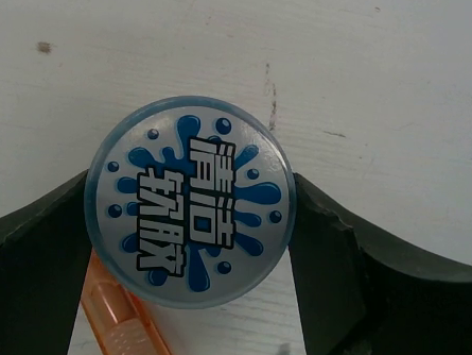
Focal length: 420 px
What gripper opening do I need for the blue-and-white roll? -> 61 millimetres
